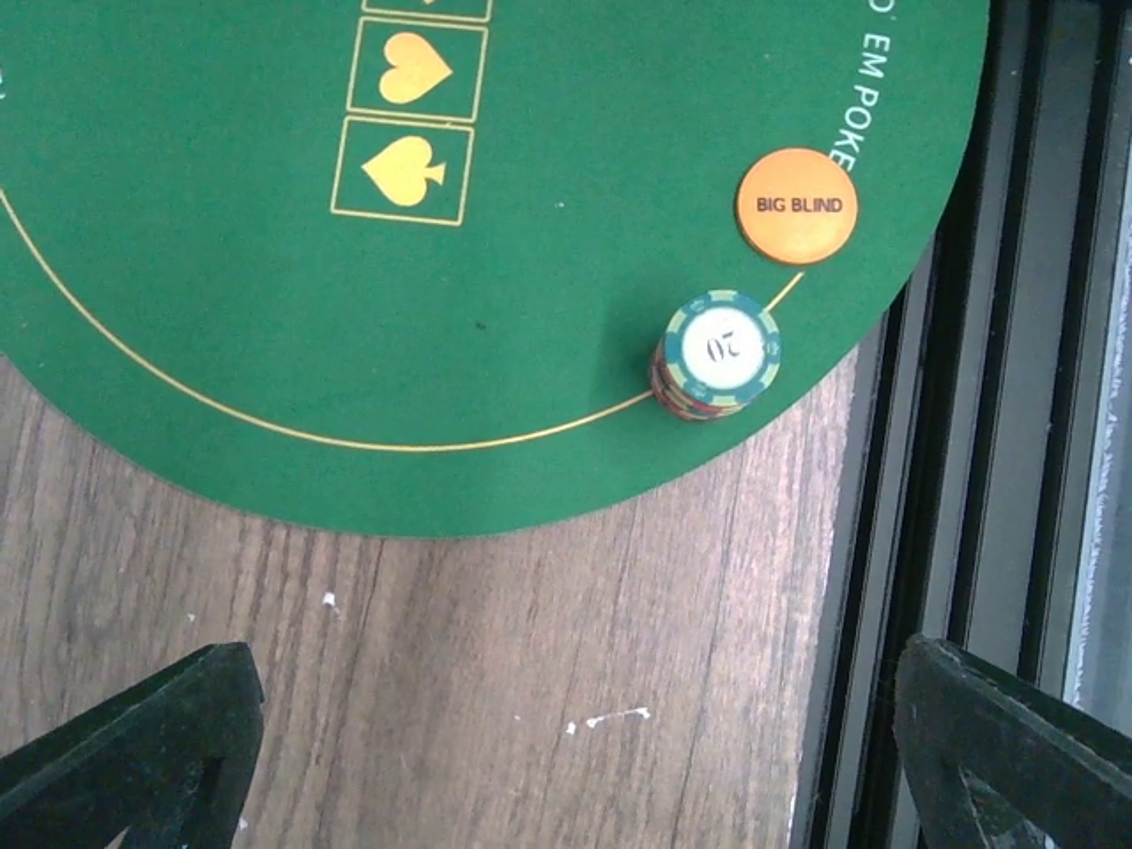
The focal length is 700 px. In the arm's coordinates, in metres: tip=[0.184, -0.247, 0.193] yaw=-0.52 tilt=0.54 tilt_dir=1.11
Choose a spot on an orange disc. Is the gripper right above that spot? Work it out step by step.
Orange disc: at (796, 204)
Spot straight below the gripper: (594, 564)
Offset right in the picture ≈ 0.085 m
Offset up in the picture ≈ 0.145 m
Picture right, in the arm's axes = (cos(yaw), sin(yaw)) = (cos(-0.52), sin(-0.52)) = (0.868, -0.497)
Picture up, in the arm's axes = (-sin(yaw), cos(yaw)) = (0.497, 0.868)
Move = offset right × picture right + offset up × picture up = 0.085 × (0.868, -0.497) + 0.145 × (0.497, 0.868) = (0.146, 0.084) m
Goal = tip + move = (0.184, -0.247) + (0.146, 0.084) = (0.330, -0.163) m
Distance to move = √(0.146² + 0.084²) = 0.168 m
Lined up (within 0.02 m)? 0.168 ≥ 0.02, so no
